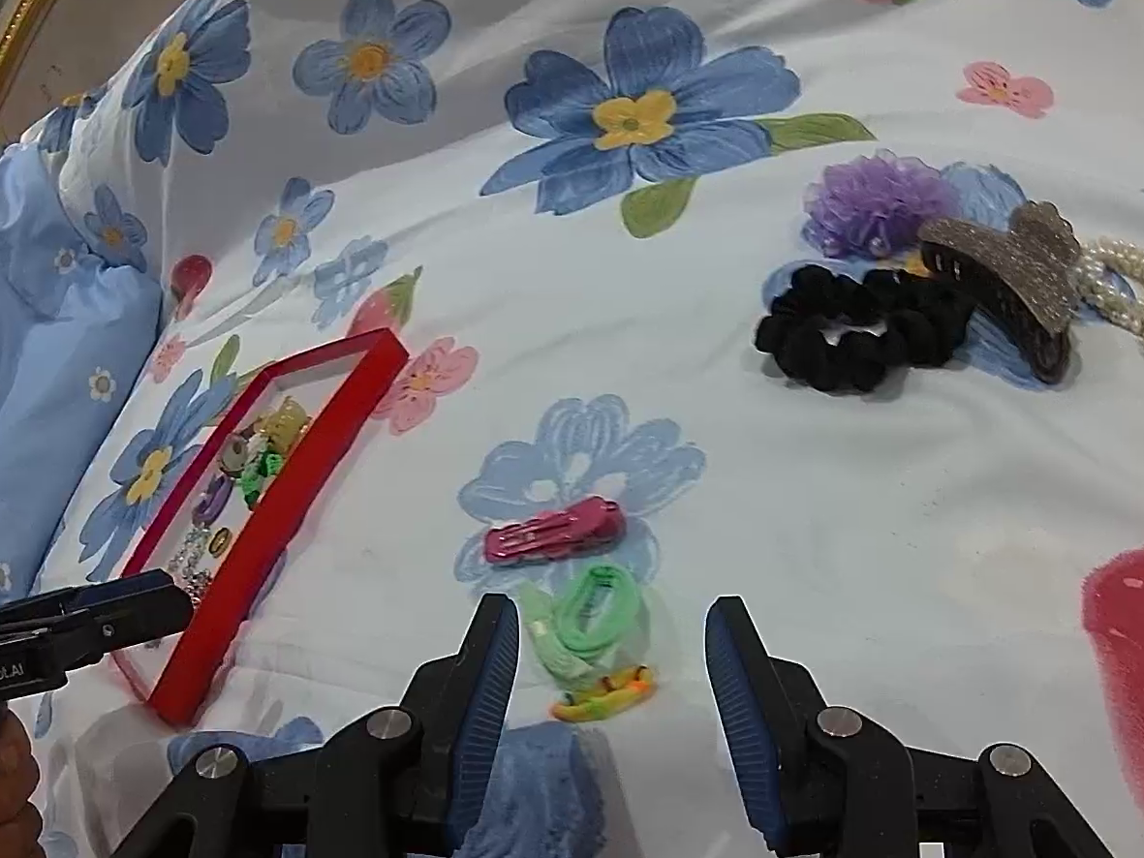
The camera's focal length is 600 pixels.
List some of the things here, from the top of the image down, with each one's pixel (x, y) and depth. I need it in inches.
purple scrunchie: [875, 206], 9.9 in
glittery hair claw clip: [1020, 276], 7.2 in
black scrunchie: [926, 320], 7.6 in
glittery hair claw clip: [590, 523], 8.6 in
green hair tie: [576, 635], 7.0 in
red box: [183, 684], 9.5 in

